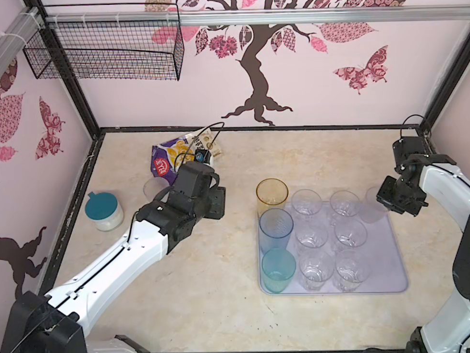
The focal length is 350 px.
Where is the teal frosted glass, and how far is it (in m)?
(278, 266), 0.897 m
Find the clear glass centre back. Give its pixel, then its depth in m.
(352, 271), 0.893 m
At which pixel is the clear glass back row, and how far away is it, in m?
(347, 237), 0.956 m
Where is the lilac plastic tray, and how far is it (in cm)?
(327, 247), 94.9 cm
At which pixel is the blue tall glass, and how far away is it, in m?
(272, 234), 0.817 m
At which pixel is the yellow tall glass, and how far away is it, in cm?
(273, 194), 90.5 cm
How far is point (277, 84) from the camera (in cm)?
116.2
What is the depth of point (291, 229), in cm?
83.1
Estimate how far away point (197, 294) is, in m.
0.882
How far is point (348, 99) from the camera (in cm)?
119.2
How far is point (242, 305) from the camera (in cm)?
86.1
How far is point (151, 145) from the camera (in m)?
1.170
